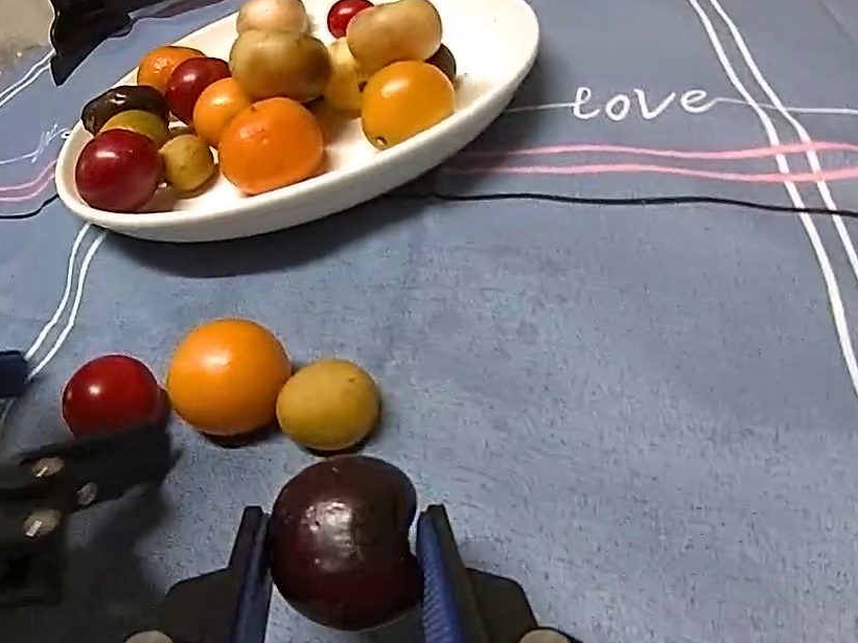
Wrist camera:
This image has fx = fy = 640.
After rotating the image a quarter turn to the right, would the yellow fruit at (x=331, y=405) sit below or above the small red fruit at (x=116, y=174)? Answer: below
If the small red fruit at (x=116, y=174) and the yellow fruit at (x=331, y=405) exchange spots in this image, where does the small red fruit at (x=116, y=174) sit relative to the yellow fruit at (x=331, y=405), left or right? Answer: right
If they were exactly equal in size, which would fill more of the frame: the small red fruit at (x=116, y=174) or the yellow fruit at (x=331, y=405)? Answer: the yellow fruit
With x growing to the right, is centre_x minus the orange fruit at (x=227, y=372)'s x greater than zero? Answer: yes
